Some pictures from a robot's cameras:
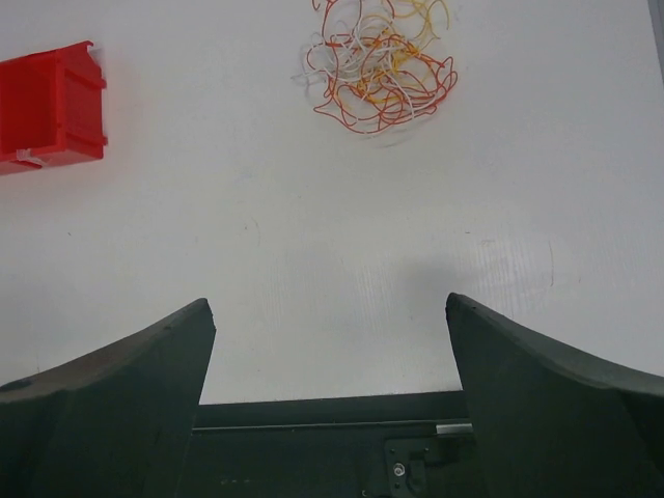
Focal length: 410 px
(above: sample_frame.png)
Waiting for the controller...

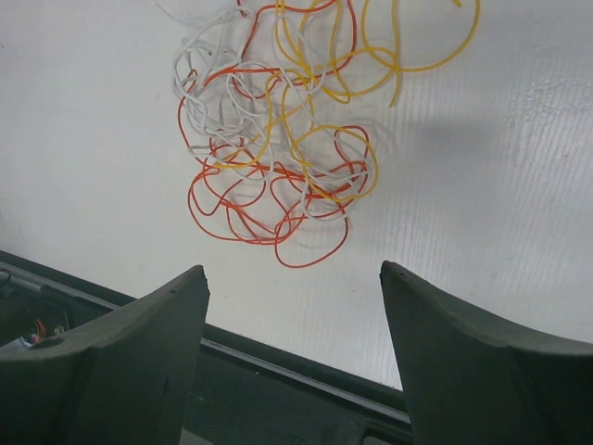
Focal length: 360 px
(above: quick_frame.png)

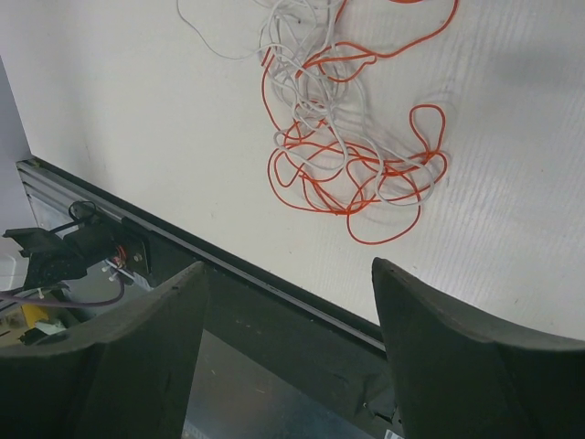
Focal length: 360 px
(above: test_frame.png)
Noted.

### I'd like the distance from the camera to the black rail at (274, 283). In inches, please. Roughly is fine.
17 inches.

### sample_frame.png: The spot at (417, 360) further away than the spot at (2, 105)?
No.

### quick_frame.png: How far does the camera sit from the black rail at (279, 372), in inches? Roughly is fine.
14 inches.

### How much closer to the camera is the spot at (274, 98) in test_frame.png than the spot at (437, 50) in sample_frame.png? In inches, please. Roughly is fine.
7 inches.

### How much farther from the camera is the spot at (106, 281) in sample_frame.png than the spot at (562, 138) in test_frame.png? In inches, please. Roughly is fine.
15 inches.

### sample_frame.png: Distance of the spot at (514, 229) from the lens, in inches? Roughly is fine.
18 inches.

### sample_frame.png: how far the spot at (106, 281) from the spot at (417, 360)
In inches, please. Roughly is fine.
18 inches.

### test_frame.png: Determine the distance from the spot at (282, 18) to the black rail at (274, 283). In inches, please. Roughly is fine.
11 inches.

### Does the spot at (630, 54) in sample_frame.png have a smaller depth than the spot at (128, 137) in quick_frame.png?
No.

